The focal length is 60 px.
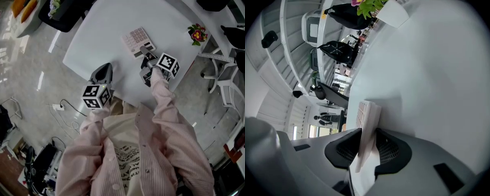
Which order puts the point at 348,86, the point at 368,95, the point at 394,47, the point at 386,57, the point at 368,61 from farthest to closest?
the point at 348,86 → the point at 368,61 → the point at 368,95 → the point at 386,57 → the point at 394,47

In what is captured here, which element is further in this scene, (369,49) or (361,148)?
(369,49)

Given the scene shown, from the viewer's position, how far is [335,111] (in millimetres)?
3622

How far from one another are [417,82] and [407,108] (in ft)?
0.119

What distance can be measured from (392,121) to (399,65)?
98 mm

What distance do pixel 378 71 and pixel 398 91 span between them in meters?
0.090

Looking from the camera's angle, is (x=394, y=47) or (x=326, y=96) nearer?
(x=394, y=47)

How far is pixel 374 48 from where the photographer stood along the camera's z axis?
227 millimetres

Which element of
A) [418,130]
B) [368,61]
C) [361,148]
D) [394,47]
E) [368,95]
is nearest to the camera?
[418,130]

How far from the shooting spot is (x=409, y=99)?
0.072m

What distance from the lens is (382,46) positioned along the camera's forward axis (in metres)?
0.167

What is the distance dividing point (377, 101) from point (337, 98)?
2.381 ft

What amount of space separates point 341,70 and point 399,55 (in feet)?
8.518

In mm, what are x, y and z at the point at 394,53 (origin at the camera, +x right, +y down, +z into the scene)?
(58, -97, 109)

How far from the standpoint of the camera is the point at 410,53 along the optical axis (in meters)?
0.074

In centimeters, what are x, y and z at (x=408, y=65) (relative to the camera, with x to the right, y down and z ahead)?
(6.4, -5.1, 7.8)

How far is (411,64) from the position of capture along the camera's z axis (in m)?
0.073

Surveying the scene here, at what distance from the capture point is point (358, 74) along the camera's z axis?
374mm

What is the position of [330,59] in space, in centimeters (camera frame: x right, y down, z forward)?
(-52.1, -53.9, 70.6)

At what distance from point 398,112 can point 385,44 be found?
0.655 ft

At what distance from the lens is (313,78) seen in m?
0.725

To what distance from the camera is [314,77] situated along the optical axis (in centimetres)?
71.9

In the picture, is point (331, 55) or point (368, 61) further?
point (331, 55)
